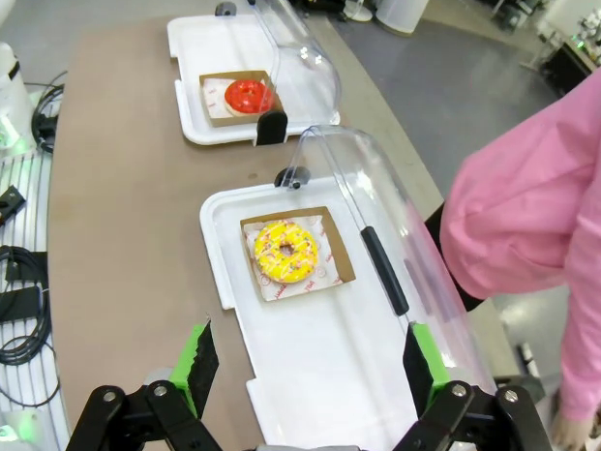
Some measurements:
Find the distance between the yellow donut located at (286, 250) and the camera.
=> Around 49.9 centimeters.
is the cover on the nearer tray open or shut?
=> it's open
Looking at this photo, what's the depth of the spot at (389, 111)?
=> Estimated at 225.2 centimeters.
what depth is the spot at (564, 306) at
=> It's about 183.9 centimeters away.
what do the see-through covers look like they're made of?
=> they look like they're made of clear plastic.
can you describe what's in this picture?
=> two white trays with raised clear covers sit on a brown table, each holding a donut in a small cardboard box, with someone in pink standing on the right and black and green gripper fingers at the bottom.
